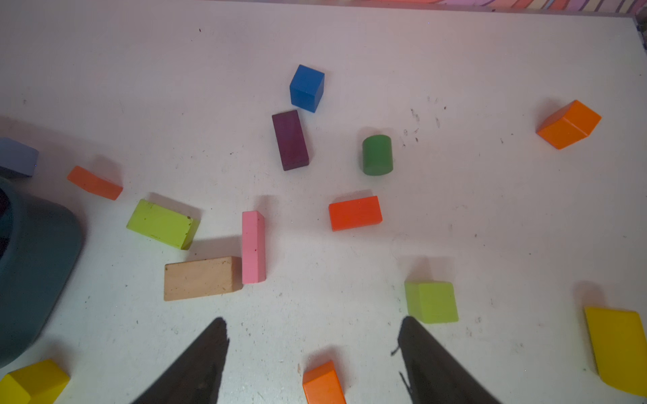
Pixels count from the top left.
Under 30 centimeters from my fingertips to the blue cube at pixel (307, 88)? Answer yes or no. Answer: yes
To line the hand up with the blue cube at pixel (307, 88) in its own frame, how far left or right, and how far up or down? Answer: The sideways and vertical offset from the gripper's axis to the blue cube at pixel (307, 88) is 0.8 centimeters to the left and 8.1 centimeters up.
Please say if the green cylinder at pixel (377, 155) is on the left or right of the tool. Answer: Right, that's it.
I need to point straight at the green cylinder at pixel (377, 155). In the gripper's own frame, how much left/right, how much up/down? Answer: Move 6.4 centimeters to the right and 2.5 centimeters up.
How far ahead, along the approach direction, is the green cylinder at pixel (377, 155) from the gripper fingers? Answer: 16.3 centimeters more.
